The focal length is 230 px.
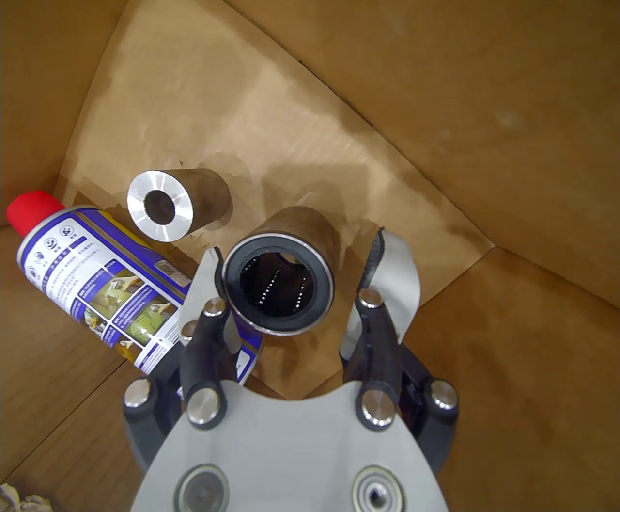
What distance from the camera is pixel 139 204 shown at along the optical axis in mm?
121

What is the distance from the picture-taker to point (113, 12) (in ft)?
0.42

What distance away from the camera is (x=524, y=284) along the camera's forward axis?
0.12 meters

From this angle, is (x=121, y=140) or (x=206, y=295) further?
(x=121, y=140)

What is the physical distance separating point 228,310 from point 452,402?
8.4 centimetres

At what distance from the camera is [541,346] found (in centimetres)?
9.0

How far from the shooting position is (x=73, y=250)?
0.424 ft

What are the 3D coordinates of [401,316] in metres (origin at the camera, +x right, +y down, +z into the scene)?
(0.040, 0.028, 0.091)

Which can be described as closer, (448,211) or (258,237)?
(258,237)

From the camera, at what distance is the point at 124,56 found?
14.1 cm

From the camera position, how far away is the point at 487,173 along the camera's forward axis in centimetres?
8.0

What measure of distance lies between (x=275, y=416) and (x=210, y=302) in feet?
0.17

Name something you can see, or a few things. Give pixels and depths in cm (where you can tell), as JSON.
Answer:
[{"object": "black bore", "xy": [279, 285], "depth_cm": 12.3}, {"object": "red cap", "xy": [34, 210]}, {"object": "bare metal sleeve", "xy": [176, 204], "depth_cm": 11.8}]

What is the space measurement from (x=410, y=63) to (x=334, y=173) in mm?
89

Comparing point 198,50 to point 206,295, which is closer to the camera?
point 206,295

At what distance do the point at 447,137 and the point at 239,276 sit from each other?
100 millimetres

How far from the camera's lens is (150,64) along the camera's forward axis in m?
0.14

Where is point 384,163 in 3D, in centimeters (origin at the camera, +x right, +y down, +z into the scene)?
(5.2, -5.2, 14.2)
